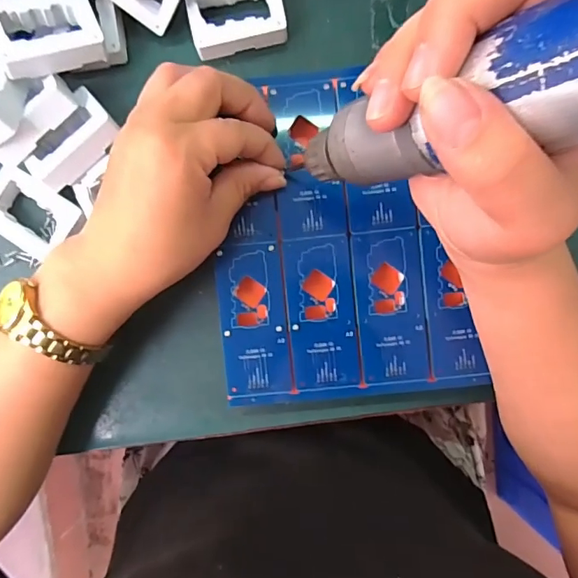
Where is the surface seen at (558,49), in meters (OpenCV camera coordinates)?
(0.064, -0.056, 0.116)

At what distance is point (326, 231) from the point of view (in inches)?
11.01

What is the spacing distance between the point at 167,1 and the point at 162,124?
0.106 metres

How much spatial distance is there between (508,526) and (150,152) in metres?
0.518

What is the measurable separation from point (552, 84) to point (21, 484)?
30.1cm

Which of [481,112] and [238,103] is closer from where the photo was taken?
[481,112]

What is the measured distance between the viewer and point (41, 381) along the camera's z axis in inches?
10.02

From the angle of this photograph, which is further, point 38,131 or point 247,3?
point 247,3

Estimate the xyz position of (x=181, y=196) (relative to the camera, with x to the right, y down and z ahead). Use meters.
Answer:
(-0.050, -0.042, 0.222)

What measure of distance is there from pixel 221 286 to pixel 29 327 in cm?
10.2

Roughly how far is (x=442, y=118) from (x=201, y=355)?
213 mm

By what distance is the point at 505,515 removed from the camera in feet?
1.674

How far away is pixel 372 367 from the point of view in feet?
0.908

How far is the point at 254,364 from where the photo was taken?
0.280 m

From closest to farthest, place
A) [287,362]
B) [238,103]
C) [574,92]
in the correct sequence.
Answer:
[574,92] → [238,103] → [287,362]

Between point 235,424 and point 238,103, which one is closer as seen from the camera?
point 238,103

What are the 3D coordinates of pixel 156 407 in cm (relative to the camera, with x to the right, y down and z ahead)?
(-8.5, 7.7, 30.1)

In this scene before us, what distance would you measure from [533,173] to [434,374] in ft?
0.556

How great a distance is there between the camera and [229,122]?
0.782ft

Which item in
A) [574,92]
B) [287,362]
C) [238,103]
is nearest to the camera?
[574,92]

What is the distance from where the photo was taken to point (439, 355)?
0.906ft

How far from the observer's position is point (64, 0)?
0.277 m

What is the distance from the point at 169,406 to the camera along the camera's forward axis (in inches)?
11.82
